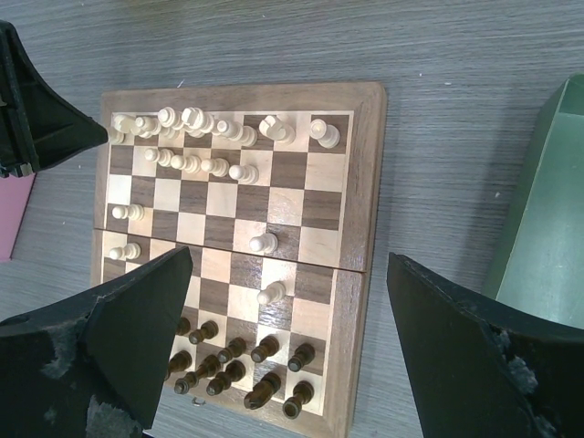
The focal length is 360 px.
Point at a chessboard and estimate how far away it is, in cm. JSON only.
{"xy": [311, 198], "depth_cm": 28.2}
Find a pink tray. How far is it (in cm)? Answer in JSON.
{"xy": [15, 189], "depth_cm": 42.8}
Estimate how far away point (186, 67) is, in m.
0.35
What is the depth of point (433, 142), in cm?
27.1
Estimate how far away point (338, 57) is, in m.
0.30
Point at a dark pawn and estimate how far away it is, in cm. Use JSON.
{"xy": [303, 392], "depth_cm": 27.9}
